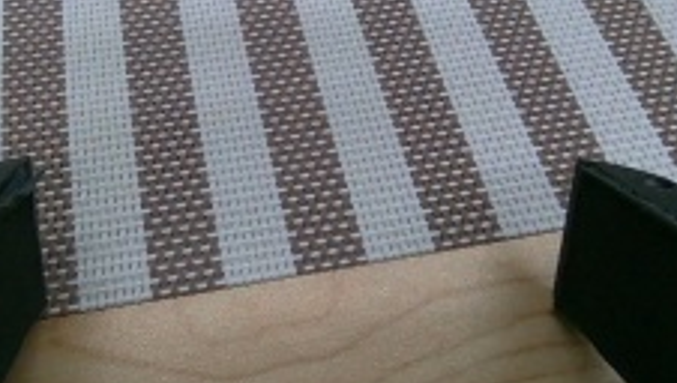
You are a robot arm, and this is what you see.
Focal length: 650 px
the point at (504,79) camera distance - 12.6 centimetres
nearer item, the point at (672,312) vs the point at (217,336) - The point at (672,312)
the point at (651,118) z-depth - 12.6 centimetres
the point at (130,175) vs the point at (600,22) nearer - The point at (130,175)
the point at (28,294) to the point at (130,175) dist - 3.2 centimetres
